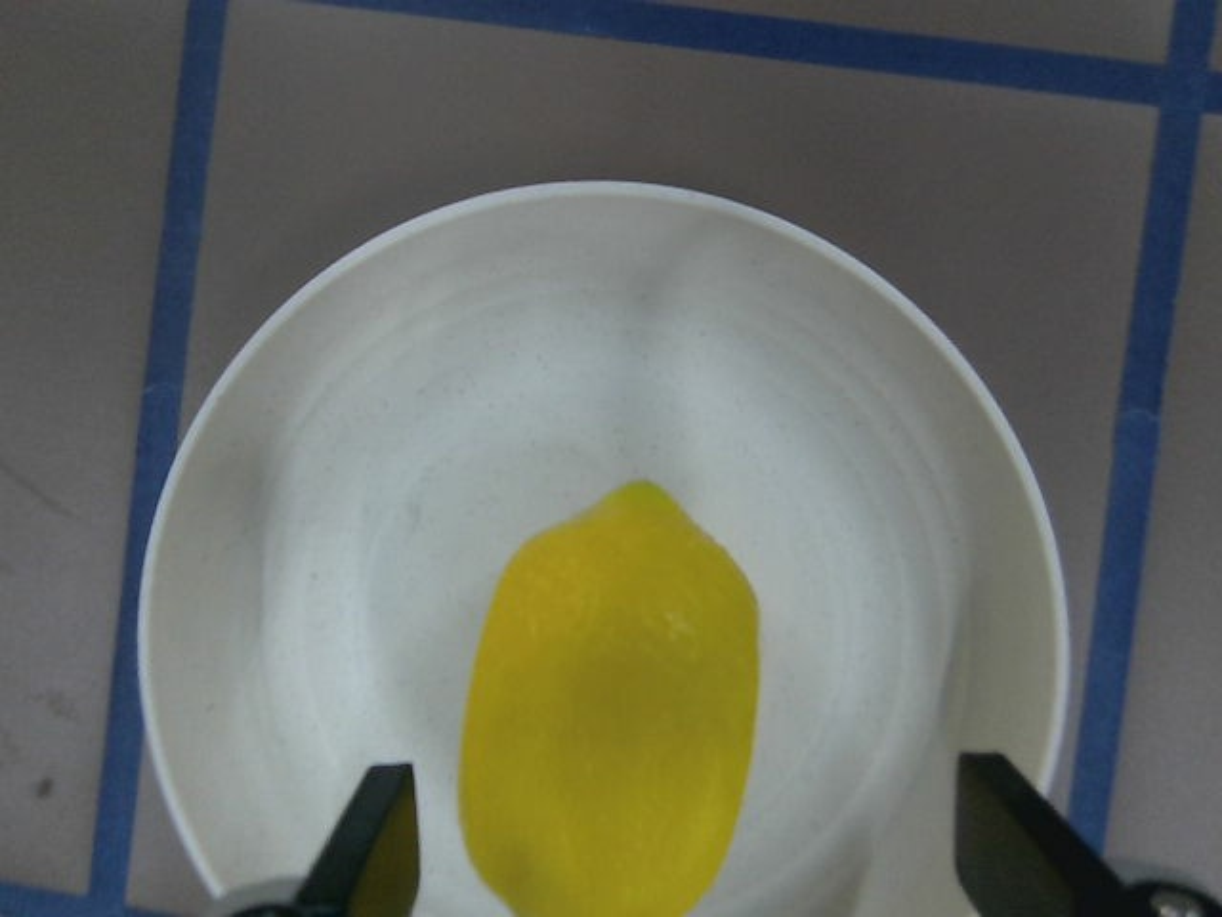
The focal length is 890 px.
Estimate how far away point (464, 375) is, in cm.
20.9
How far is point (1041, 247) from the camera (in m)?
0.208
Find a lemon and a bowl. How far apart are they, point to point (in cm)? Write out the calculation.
Lemon: at (608, 726), depth ≈ 15.7 cm
Bowl: at (524, 352), depth ≈ 20.9 cm
Offset across the image ≈ 7.5 cm
Depth offset = 20.9 - 15.7 = 5.2 cm
Distance = √(offset across the image² + depth offset²) = √(7.5² + 5.2²) = 9.1 cm
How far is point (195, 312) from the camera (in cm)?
22.0
